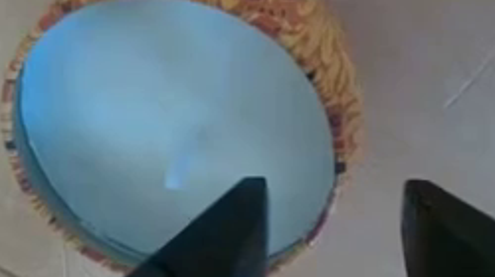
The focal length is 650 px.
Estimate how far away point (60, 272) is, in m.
0.168
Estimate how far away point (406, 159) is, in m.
0.140
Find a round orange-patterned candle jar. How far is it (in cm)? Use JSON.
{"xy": [181, 92], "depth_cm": 10.4}
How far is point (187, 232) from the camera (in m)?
0.083
